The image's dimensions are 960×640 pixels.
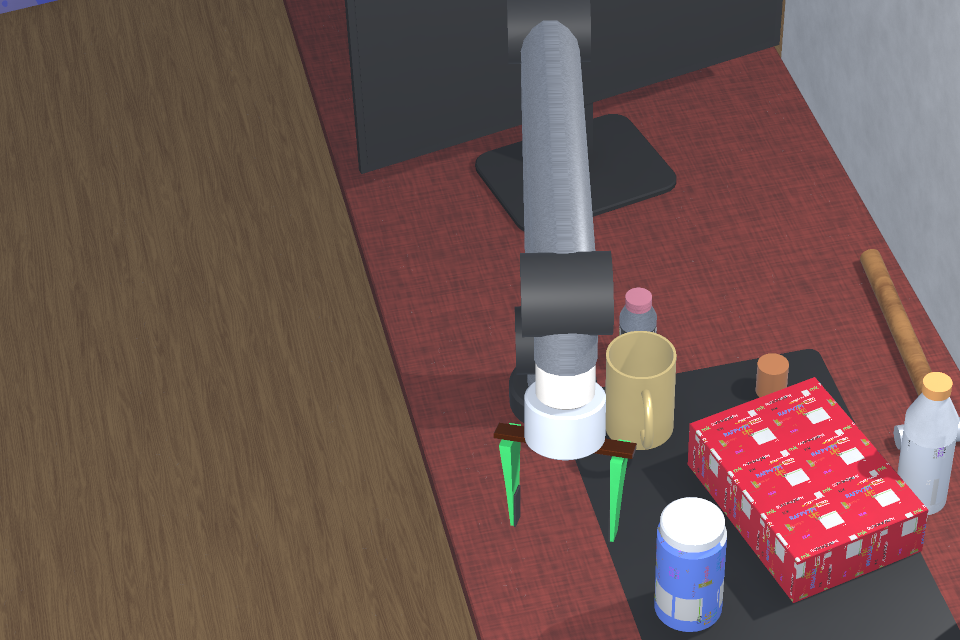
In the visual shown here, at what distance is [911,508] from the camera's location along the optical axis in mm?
2349

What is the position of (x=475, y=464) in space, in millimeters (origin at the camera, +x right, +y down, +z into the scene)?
(-5, 160, 2505)

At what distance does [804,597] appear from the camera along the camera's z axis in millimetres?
2347

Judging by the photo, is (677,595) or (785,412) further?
(785,412)

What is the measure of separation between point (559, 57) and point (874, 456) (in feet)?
1.860

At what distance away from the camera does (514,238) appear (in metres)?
2.784

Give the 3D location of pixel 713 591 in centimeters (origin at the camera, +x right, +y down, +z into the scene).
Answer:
(23.6, 27.4, 228.3)

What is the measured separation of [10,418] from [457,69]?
1318 mm

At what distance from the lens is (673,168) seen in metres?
2.876

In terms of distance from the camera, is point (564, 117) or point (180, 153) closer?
point (564, 117)

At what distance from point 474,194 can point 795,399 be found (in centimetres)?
57.1

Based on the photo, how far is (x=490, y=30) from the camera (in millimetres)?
2656

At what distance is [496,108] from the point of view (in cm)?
273.7

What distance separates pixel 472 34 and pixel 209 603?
1.115 metres

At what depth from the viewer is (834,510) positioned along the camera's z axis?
2350mm

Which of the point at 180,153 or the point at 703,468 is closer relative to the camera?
the point at 703,468

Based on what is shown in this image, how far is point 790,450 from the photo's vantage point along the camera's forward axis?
2.415 meters
